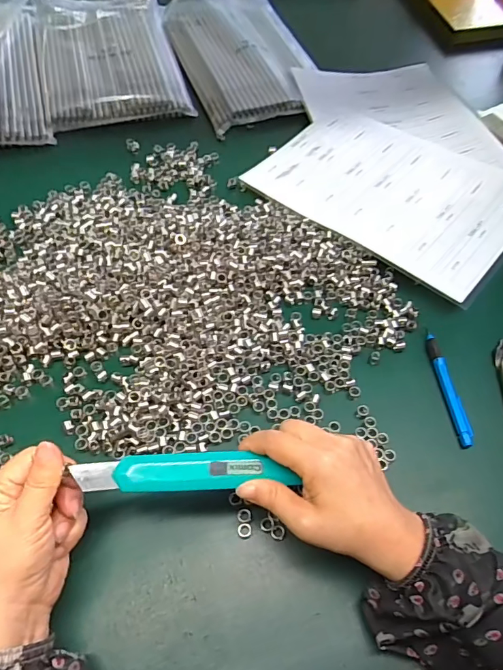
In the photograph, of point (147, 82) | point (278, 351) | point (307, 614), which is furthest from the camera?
point (147, 82)

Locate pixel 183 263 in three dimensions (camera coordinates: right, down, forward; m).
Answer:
(-0.067, -0.068, 0.468)

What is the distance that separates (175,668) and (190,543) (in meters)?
0.084

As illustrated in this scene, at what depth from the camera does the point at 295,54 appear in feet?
2.408

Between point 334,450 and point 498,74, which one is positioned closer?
point 334,450

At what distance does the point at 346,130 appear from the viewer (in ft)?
2.054

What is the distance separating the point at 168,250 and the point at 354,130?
0.323 m

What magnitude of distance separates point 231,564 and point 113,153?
514 mm

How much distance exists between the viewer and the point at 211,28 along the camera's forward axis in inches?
29.95

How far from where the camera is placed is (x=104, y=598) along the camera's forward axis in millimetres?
305

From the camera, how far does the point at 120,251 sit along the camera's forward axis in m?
0.480

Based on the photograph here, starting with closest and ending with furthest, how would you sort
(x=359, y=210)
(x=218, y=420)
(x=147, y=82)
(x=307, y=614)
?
(x=307, y=614) < (x=218, y=420) < (x=359, y=210) < (x=147, y=82)

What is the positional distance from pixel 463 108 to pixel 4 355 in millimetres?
664

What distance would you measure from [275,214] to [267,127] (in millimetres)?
200

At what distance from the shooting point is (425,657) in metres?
0.266

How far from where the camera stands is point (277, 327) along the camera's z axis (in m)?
0.440

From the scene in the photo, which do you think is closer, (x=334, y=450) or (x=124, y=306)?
(x=334, y=450)

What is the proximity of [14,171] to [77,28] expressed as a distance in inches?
11.66

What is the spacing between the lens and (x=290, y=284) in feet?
1.554

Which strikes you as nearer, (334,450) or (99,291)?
(334,450)

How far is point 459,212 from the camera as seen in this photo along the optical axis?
51.9 centimetres

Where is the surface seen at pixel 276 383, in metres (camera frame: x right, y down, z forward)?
(0.024, 0.046, 0.405)

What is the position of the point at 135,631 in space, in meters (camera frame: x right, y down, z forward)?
(-0.083, 0.210, 0.292)
